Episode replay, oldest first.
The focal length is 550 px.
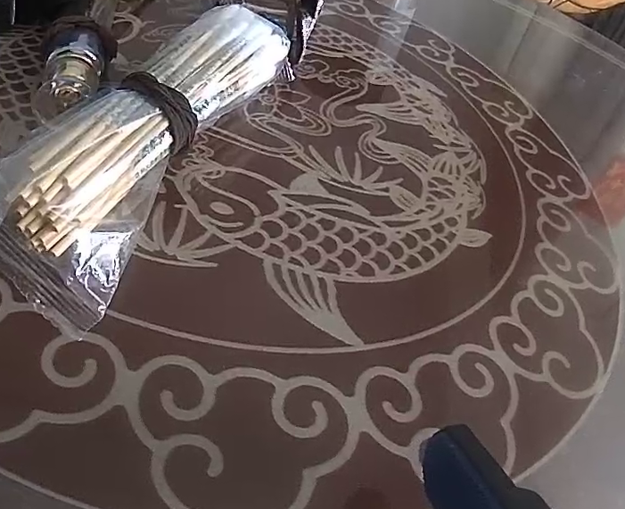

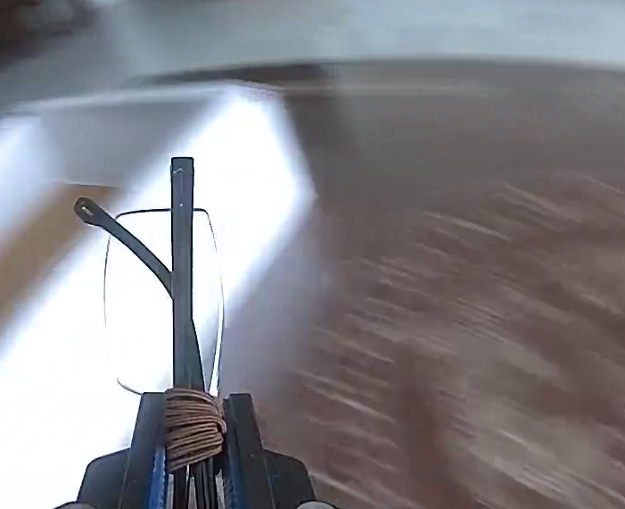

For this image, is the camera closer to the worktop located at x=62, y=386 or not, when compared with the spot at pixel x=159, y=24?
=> Yep.
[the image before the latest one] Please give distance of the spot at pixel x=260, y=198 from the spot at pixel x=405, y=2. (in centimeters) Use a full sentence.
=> The actual distance between the spot at pixel x=260, y=198 and the spot at pixel x=405, y=2 is close to 24.2cm.
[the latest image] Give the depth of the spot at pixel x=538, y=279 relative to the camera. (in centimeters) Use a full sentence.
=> Along the camera's viewing axis, the spot at pixel x=538, y=279 is 31.2cm out.
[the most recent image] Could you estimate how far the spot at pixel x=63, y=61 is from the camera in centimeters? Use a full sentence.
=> Seen from the camera, the spot at pixel x=63, y=61 lies at a depth of 320.3cm.
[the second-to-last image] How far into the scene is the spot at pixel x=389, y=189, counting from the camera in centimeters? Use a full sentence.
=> The spot at pixel x=389, y=189 has a depth from the camera of 19.8cm.
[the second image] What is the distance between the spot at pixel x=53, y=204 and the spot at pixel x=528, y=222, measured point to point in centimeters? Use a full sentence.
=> Taking depth into account, the spot at pixel x=53, y=204 and the spot at pixel x=528, y=222 are 45.9cm apart.
